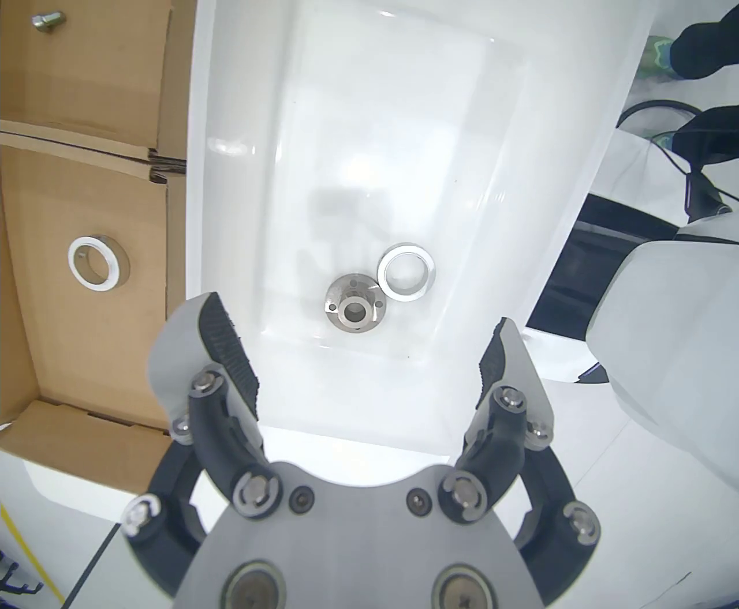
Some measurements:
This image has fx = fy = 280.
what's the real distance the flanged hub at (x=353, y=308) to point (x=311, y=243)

67 mm

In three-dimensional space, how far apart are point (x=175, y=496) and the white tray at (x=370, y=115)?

239 mm

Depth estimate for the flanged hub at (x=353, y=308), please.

243 mm

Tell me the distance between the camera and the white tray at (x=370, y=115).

199 mm

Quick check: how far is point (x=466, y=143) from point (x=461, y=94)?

34 mm

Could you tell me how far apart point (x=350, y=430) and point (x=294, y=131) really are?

236 mm

